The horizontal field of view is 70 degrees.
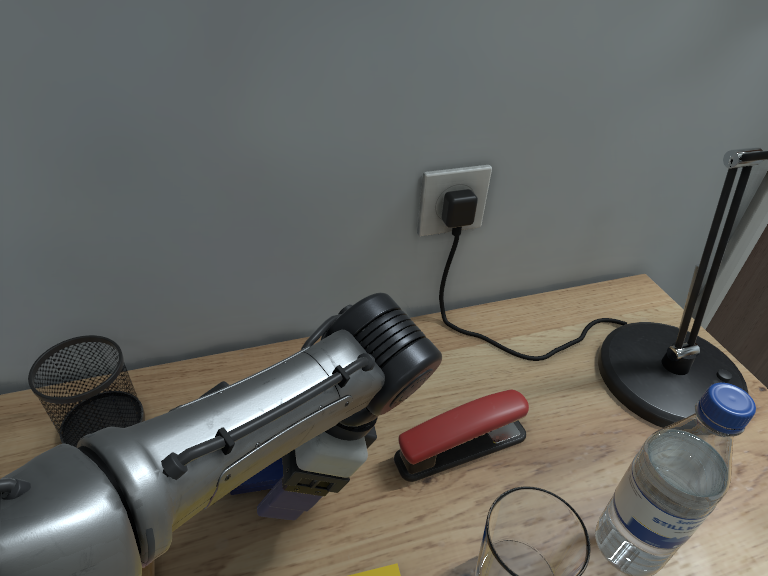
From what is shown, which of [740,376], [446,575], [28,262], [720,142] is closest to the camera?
[446,575]

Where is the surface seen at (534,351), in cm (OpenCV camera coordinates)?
(19.3, 8.1, 70.4)

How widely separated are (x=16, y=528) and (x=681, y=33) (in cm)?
71.8

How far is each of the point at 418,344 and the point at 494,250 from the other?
1.159 ft

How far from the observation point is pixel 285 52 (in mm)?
491

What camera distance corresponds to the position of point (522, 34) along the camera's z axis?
0.549 meters

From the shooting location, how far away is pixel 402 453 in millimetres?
559

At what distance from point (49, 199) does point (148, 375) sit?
23.2cm

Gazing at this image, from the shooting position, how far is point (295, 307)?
0.686m

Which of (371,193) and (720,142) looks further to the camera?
(720,142)

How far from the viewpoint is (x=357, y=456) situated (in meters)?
0.444

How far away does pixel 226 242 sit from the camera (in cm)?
59.7

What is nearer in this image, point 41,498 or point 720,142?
point 41,498

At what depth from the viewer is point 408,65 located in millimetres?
534

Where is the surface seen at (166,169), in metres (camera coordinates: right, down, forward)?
(-0.208, -0.113, 0.526)

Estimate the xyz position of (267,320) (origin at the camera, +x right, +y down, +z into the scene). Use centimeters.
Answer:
(-14.5, 4.1, 68.6)

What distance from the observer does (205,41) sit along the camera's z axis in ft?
1.530

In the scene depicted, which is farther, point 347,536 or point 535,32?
point 535,32

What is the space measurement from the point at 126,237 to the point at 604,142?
1.824ft

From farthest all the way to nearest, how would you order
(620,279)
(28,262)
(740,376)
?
(620,279), (740,376), (28,262)

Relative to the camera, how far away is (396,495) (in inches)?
21.43

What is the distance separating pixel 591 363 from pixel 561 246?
6.68 inches

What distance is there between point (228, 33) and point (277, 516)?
0.422m
